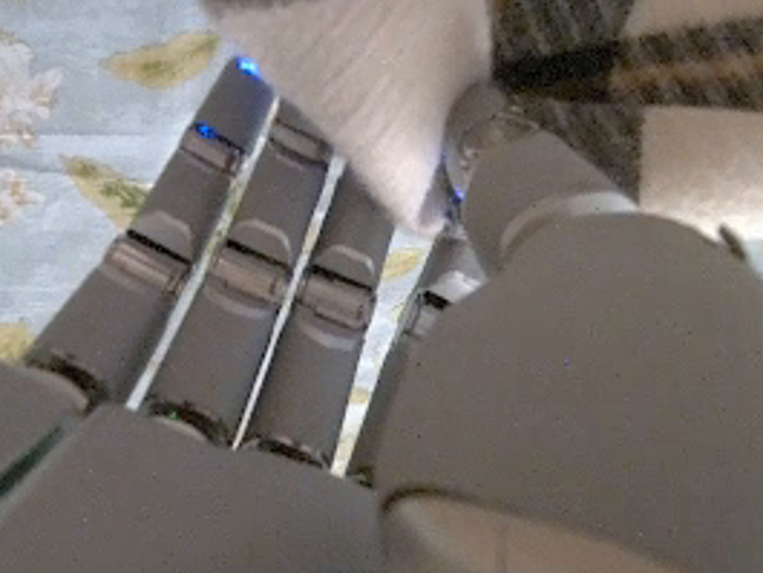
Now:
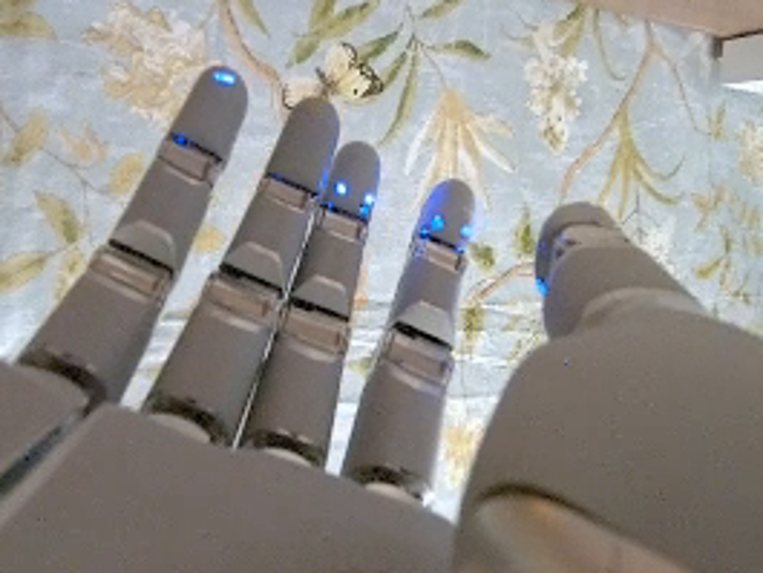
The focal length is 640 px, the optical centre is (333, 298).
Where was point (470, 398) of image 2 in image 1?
out of view
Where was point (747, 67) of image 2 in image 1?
out of view
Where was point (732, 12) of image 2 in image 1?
out of view
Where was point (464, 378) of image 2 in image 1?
out of view
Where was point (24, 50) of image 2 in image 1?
out of view
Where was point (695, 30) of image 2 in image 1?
out of view
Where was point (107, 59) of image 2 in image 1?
out of view
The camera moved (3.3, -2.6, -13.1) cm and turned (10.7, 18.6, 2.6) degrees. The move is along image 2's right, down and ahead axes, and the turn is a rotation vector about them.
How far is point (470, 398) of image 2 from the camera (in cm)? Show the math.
In image 1: out of view, so can't triangulate
Depth by eye ≈ 57.0 cm
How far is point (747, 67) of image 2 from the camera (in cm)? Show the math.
In image 1: out of view, so can't triangulate
Depth by eye ≈ 64.6 cm
